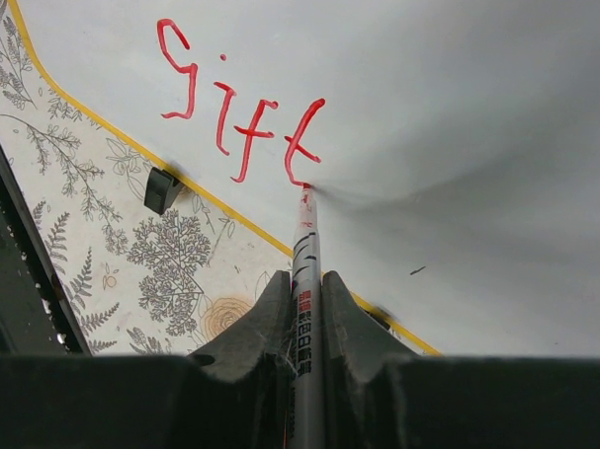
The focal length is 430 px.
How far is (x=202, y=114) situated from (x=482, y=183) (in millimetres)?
128

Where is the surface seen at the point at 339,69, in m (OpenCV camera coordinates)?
(0.013, -0.052, 0.142)

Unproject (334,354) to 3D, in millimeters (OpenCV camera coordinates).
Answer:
(6, 24, 79)

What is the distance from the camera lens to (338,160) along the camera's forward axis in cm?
17.1

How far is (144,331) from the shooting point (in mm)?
296

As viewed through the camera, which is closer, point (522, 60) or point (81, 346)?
point (522, 60)

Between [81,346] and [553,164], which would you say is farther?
[81,346]

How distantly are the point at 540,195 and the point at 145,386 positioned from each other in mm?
134

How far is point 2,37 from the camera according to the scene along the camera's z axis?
0.294 m

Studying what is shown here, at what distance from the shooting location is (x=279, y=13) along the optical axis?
0.140 meters

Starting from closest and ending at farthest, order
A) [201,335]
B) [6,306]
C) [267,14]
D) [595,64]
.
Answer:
[595,64] < [267,14] < [201,335] < [6,306]

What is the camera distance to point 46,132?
295 mm

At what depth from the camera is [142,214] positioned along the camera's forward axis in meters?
0.288

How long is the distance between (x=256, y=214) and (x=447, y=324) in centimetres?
11.3

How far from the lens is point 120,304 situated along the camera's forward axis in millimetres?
298

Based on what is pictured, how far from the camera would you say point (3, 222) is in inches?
12.13

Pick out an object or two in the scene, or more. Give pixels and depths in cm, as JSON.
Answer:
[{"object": "whiteboard", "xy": [479, 134], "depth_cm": 12.9}, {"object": "silver marker", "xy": [305, 243], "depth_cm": 15.5}]

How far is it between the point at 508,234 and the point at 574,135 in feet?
0.147
